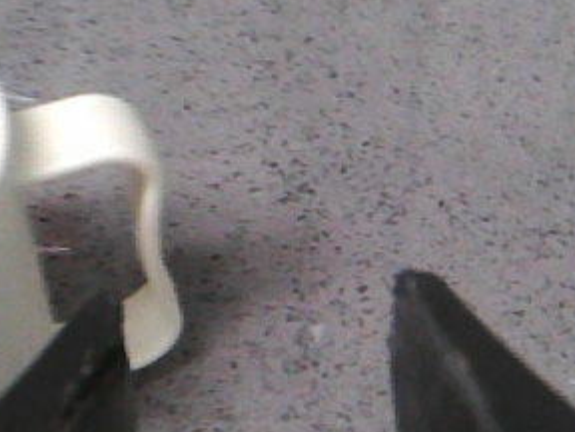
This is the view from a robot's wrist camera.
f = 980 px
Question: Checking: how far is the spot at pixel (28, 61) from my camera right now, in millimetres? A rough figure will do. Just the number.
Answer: 317

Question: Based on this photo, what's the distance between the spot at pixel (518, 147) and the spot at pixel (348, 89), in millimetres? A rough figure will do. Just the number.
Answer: 54

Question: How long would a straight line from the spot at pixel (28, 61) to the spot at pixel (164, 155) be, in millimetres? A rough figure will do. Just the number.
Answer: 64

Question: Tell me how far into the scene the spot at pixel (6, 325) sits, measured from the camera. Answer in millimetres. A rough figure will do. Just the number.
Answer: 175

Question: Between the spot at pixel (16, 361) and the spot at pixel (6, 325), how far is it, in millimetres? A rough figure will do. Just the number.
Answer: 11

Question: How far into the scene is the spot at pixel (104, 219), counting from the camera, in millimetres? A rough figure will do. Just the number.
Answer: 276

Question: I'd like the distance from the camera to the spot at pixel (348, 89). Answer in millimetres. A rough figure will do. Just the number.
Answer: 308

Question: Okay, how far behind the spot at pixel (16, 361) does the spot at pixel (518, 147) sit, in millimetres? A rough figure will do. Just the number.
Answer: 110

